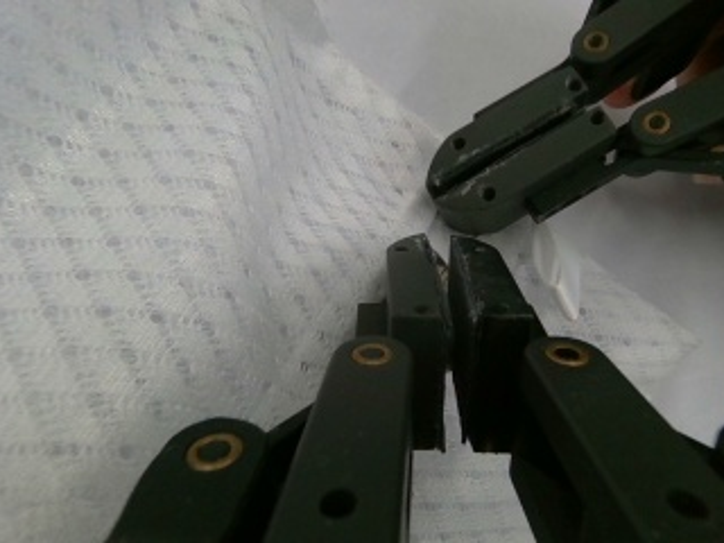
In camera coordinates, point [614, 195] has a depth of 16.5 cm.
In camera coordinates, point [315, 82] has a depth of 12.6 cm.
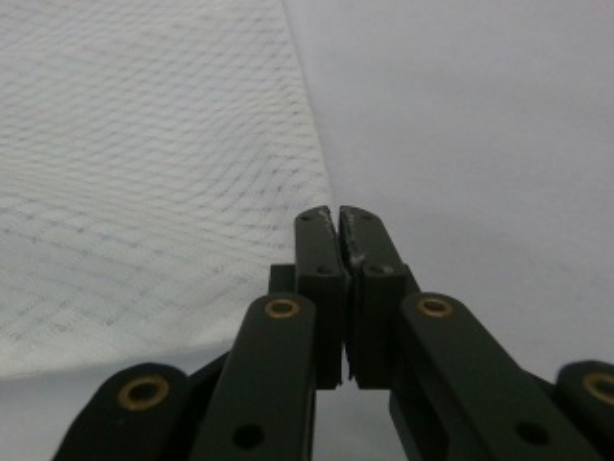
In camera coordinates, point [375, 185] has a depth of 15.1 cm.
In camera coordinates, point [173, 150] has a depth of 17.2 cm.
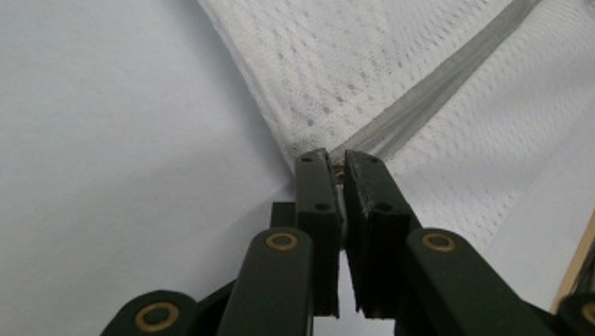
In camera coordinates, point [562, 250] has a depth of 21.2 cm.
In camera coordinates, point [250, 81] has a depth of 13.1 cm.
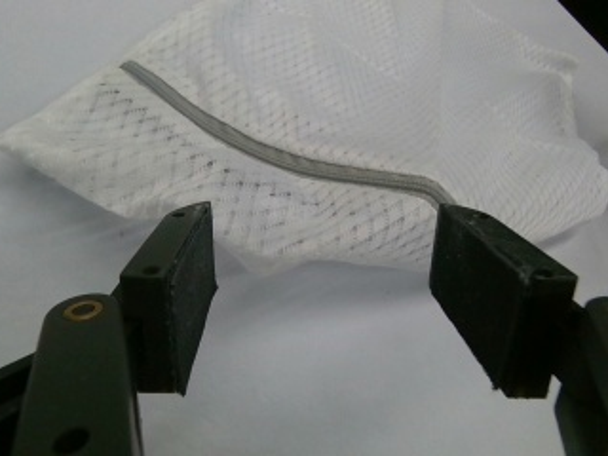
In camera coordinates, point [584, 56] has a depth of 46.4 cm.
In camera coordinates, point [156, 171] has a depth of 15.9 cm.
